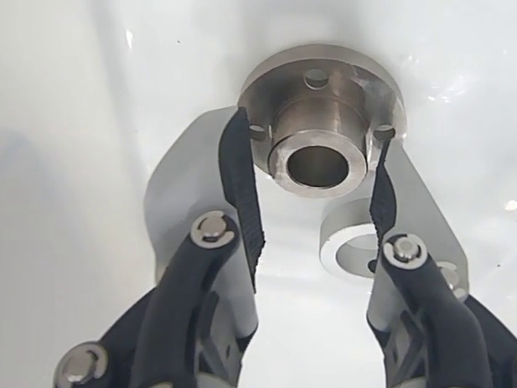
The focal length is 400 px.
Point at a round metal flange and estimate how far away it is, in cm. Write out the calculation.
Position in the image: (317, 105)
Opposite edges: (267, 172), (368, 58)
Size in pixels = √((368 - 267)² + (172 - 58)²) = 152 px
Real size ≈ 4.8 cm
Depth = focal length · real size / size in pixels = 400 · 4.8 / 152 = 12.6 cm
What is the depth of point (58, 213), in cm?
18.5
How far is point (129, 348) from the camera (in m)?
0.07
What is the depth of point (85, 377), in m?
0.07
